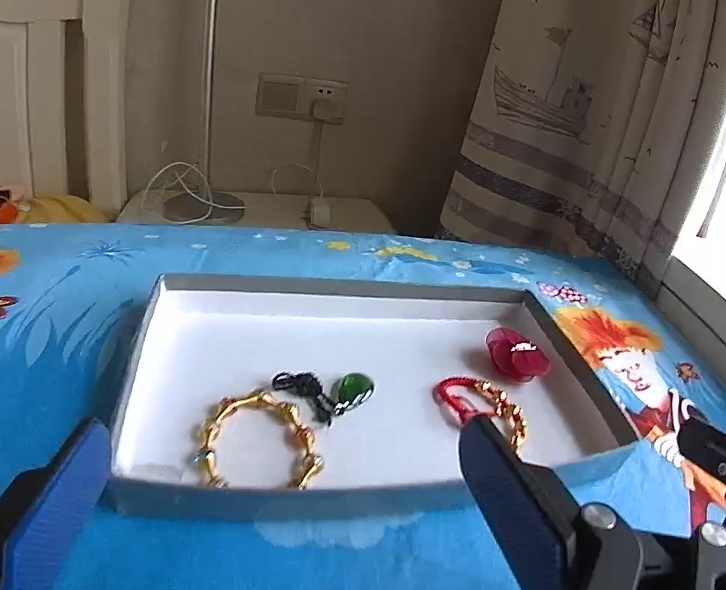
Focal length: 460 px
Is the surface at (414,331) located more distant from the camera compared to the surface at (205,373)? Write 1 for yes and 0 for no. 1
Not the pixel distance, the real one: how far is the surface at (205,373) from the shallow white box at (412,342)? 149 mm
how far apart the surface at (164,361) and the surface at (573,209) 657 mm
